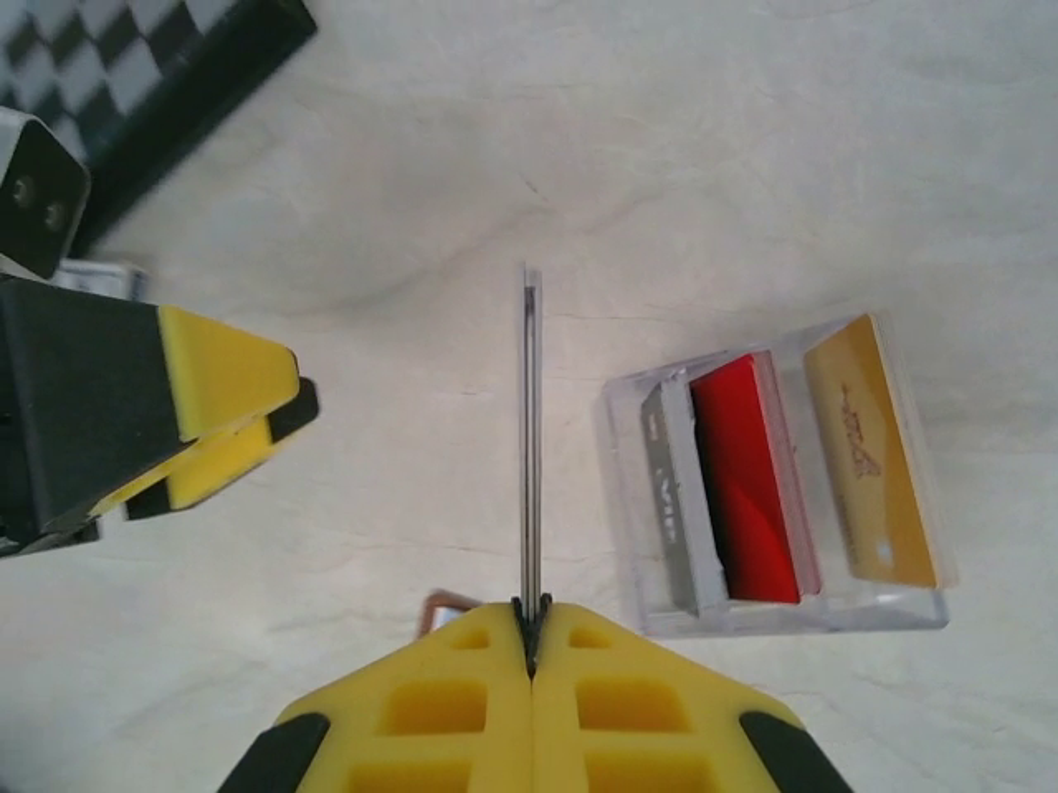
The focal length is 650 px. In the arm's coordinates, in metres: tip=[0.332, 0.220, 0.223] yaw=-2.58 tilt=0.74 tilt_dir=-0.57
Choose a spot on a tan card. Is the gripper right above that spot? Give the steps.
Tan card: at (886, 541)
Where the gripper would land: (687, 572)
Error right in the image ≈ 0.066 m
Error up in the image ≈ 0.011 m
Image right, in the arm's axes = (cos(yaw), sin(yaw)) = (cos(-2.58), sin(-2.58)) = (-0.846, -0.533)
Image up, in the arm's axes = (-sin(yaw), cos(yaw)) = (0.533, -0.846)
Move = error right · image right + error up · image up = 0.066 · (-0.846, -0.533) + 0.011 · (0.533, -0.846) = (-0.050, -0.044) m
Goal = tip + move = (0.332, 0.220) + (-0.050, -0.044) = (0.282, 0.176) m
Length of the move = √((-0.050)² + (-0.044)²) = 0.067 m
Lined up (within 0.02 m)? 0.067 ≥ 0.02, so no
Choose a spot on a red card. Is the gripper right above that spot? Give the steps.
Red card: at (729, 408)
Where the gripper would land: (687, 572)
Error right in the image ≈ 0.018 m
Error up in the image ≈ 0.059 m
Image right, in the arm's axes = (cos(yaw), sin(yaw)) = (cos(-2.58), sin(-2.58)) = (-0.846, -0.533)
Image up, in the arm's axes = (-sin(yaw), cos(yaw)) = (0.533, -0.846)
Move = error right · image right + error up · image up = 0.018 · (-0.846, -0.533) + 0.059 · (0.533, -0.846) = (0.016, -0.060) m
Goal = tip + move = (0.332, 0.220) + (0.016, -0.060) = (0.348, 0.160) m
Length of the move = √(0.016² + (-0.060)²) = 0.062 m
Lined up (within 0.02 m)? 0.062 ≥ 0.02, so no
